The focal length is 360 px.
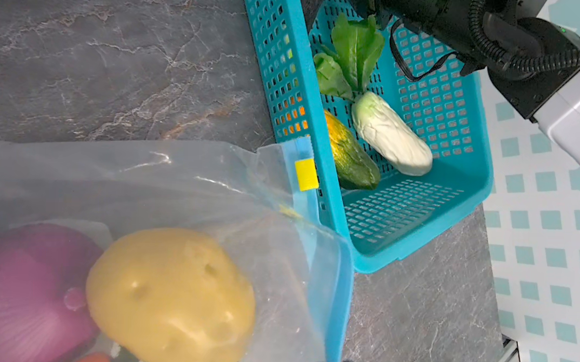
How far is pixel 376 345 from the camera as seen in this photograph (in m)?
0.426

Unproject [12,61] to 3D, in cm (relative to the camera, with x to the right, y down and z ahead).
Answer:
(-17.5, -7.1, 25.3)

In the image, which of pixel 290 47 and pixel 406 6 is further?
pixel 406 6

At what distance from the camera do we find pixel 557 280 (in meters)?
0.563

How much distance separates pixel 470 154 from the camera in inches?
16.39

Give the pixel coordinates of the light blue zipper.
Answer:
[338, 292]

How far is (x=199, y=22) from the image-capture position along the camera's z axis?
32.6cm

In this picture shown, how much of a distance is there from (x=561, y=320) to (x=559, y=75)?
51.1 cm

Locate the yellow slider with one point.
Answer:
[305, 174]

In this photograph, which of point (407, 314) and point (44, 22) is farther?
point (407, 314)

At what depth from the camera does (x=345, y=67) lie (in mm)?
382

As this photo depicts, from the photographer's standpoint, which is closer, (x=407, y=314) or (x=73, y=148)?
(x=73, y=148)

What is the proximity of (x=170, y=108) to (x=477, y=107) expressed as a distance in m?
0.331

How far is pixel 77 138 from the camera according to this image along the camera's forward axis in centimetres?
27.0

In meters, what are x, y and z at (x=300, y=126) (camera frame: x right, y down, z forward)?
(0.010, -0.042, 0.296)

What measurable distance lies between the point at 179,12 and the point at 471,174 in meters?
0.350

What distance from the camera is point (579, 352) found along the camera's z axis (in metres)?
0.551

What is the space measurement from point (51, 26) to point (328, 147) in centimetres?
20.4

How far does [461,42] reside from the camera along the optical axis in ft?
0.967
